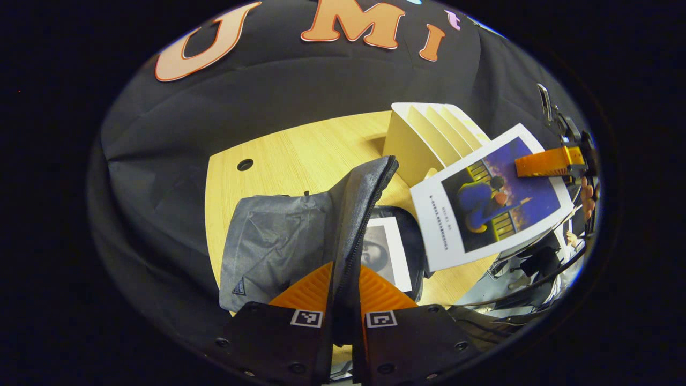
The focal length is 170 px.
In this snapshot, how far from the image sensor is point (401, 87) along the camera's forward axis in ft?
1.838

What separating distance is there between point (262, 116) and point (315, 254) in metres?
0.524

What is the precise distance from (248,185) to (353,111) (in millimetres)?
535

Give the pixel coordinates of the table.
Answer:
(300, 150)

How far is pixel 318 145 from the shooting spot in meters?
0.536

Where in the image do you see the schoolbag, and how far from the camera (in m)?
[278, 241], 0.301 m

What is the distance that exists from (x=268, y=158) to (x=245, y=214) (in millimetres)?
240

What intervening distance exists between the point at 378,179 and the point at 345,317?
0.118 meters

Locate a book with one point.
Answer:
(383, 252)

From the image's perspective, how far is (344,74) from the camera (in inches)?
18.56

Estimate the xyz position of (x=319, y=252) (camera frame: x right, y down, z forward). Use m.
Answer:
(-0.040, 0.116, 0.297)

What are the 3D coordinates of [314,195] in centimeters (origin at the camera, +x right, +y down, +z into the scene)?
(-5.9, -0.1, 37.8)

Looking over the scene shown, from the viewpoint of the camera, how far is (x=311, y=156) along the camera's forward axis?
50.0cm

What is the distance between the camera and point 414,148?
1.222 feet

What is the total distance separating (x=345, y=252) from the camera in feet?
0.415

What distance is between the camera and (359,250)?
12.8cm

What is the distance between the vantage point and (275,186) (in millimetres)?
425

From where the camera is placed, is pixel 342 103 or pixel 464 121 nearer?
pixel 464 121

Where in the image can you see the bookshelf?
[423, 134]

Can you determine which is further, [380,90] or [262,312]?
[380,90]

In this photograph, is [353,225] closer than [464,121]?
Yes
